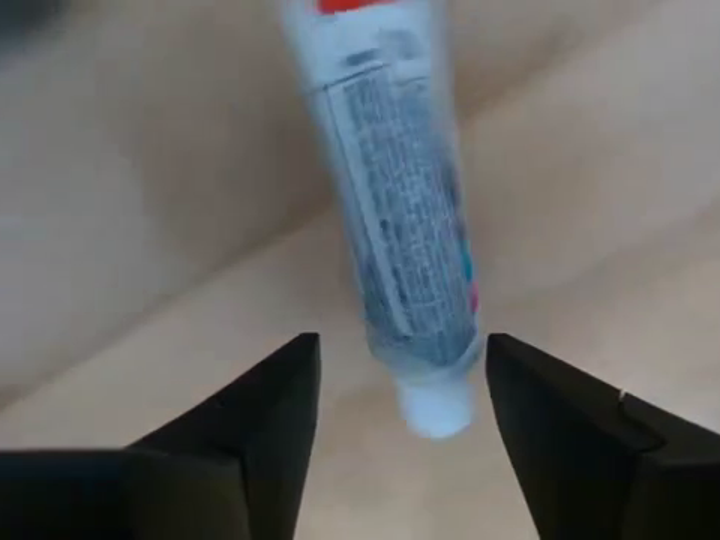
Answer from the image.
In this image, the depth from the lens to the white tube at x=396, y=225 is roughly 8 centimeters.
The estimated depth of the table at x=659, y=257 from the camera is 11 centimeters.
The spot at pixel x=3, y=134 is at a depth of 9 centimeters.
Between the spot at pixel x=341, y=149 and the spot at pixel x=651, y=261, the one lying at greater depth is the spot at pixel x=651, y=261.
